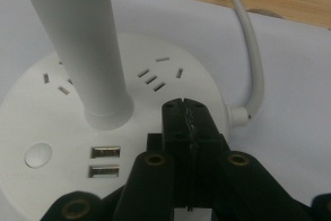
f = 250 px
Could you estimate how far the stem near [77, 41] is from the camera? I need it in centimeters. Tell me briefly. From the lens, the stem near [77, 41] is about 7.6 centimeters away.
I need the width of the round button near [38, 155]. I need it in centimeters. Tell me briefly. From the image, the width of the round button near [38, 155] is estimated at 1.2 centimeters.
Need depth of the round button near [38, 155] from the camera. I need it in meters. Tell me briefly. The distance between the lens and the round button near [38, 155] is 0.110 meters.
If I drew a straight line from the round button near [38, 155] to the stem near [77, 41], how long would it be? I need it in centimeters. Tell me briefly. The 3D distance between the round button near [38, 155] and the stem near [77, 41] comes to 6.1 centimeters.
